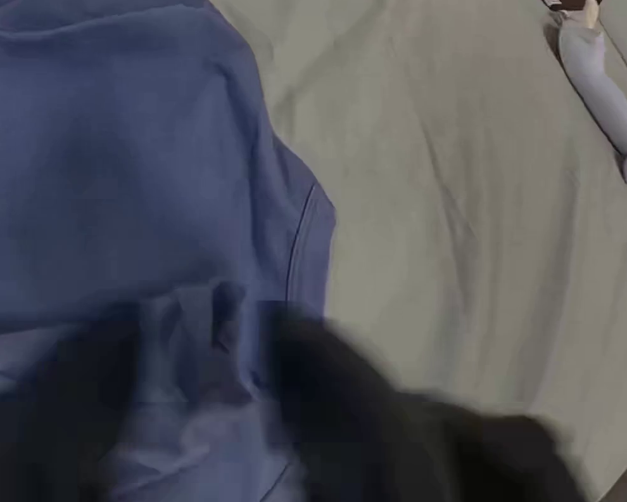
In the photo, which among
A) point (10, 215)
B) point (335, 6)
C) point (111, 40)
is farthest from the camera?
point (335, 6)

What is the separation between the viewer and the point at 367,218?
0.629 feet

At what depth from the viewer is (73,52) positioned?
0.531ft

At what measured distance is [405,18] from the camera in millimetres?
235

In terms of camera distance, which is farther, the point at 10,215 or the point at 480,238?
the point at 480,238

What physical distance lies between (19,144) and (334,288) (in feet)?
0.64

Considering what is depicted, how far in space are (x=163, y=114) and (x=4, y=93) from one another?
11.7 centimetres

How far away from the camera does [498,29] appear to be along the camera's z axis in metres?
0.26

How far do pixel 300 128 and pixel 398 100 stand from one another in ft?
0.23

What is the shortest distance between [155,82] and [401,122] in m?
0.15

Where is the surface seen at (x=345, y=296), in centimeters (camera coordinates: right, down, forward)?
(1.6, 2.2, 18.1)

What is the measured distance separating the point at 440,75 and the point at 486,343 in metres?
0.17

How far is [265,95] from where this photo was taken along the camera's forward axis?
0.19 m

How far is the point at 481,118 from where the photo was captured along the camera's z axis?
0.743 ft

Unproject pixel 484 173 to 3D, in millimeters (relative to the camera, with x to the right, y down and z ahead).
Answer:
(112, -42, 217)

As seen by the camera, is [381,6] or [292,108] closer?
[292,108]

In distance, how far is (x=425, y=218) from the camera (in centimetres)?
20.0

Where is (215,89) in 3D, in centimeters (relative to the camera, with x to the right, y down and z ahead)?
(-5.2, -8.9, 18.0)

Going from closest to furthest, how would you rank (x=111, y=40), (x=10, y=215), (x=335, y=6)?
(x=10, y=215) < (x=111, y=40) < (x=335, y=6)

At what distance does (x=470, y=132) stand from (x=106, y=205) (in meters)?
0.23

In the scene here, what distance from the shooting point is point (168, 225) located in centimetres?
16.5

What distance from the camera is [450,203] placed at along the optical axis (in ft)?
0.68

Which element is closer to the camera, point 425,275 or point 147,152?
point 147,152
